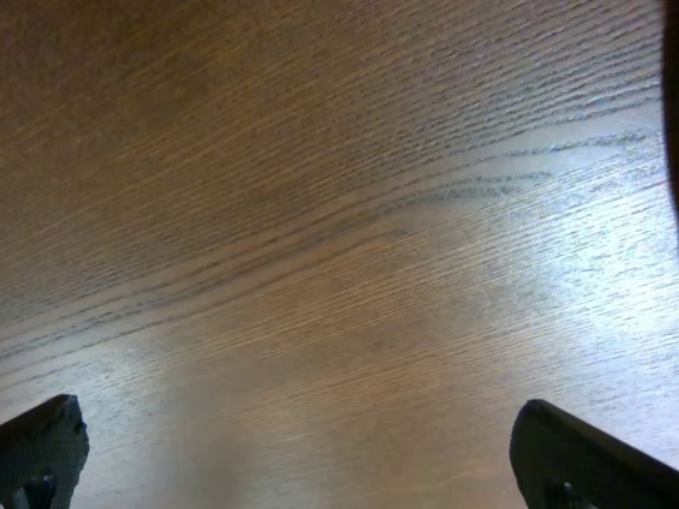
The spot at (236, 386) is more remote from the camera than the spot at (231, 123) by 7.2 cm.
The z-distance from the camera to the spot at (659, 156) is 18.8 cm.
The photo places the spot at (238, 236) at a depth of 20.0 cm.
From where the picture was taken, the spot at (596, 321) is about 22.9 cm away.
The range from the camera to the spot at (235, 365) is 23.9 cm.
